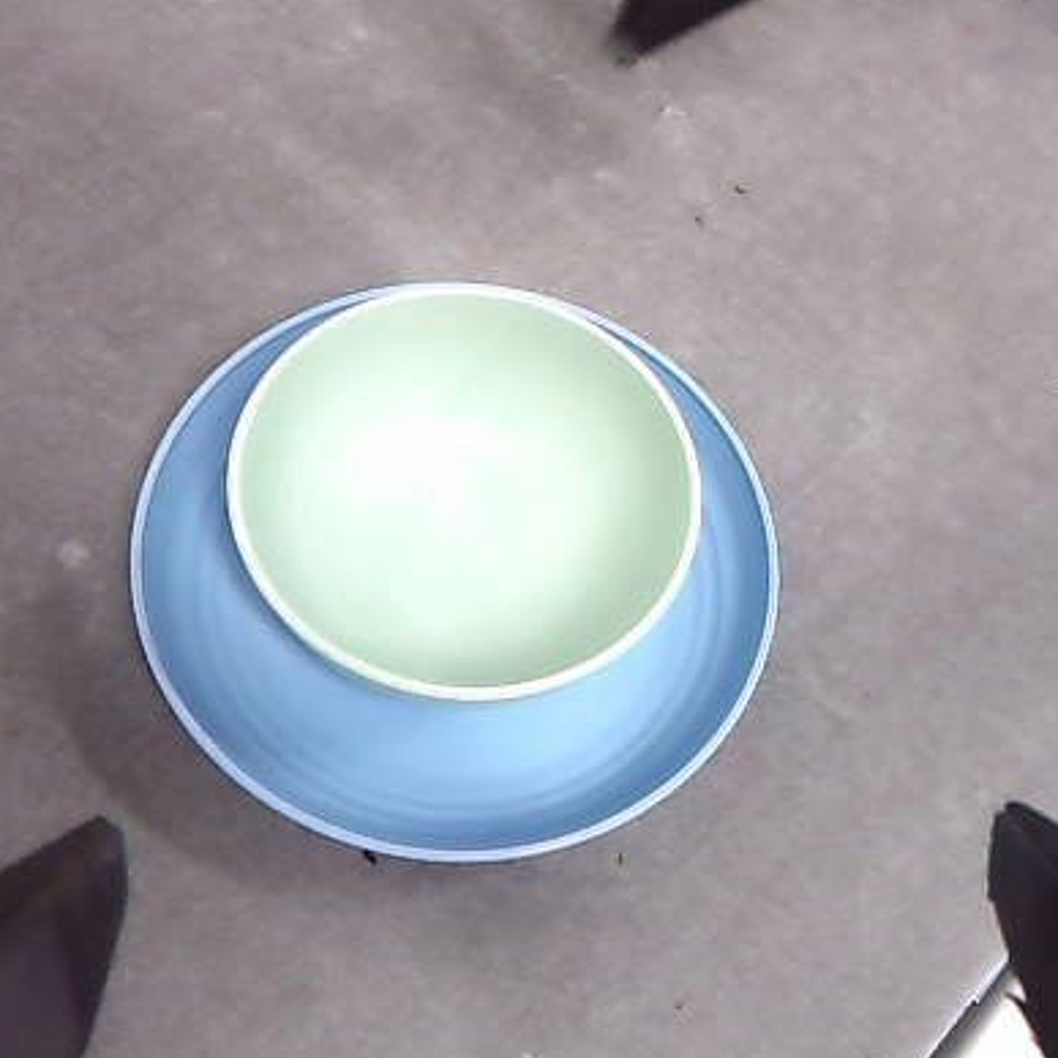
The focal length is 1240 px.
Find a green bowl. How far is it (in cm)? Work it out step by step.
Location: (467, 478)
Endpoints: (227, 492), (699, 492)
Size in the image = 699 - 227 = 472 px
Actual size ≈ 14.4 cm
Depth = focal length × actual size / size in the image = 1240 × 14.4 / 472 = 37.8 cm
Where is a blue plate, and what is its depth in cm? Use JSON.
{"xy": [388, 773], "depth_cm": 36.6}
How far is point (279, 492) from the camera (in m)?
0.383
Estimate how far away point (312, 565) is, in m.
0.388
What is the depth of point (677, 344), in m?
0.467
